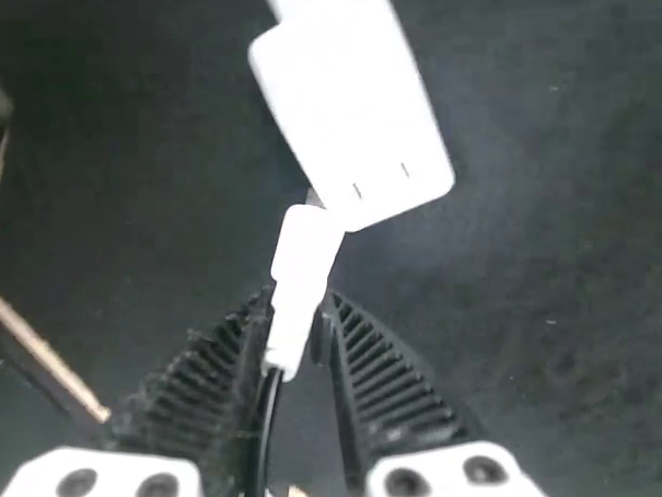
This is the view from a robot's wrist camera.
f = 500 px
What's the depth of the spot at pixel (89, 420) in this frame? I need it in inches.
7.2 in
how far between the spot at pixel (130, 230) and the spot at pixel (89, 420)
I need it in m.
0.084 m
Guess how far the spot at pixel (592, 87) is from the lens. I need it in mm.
121 mm
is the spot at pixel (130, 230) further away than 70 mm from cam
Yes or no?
Yes
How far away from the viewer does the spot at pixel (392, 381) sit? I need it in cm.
9.7 cm
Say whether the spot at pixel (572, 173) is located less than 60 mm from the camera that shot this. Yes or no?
No
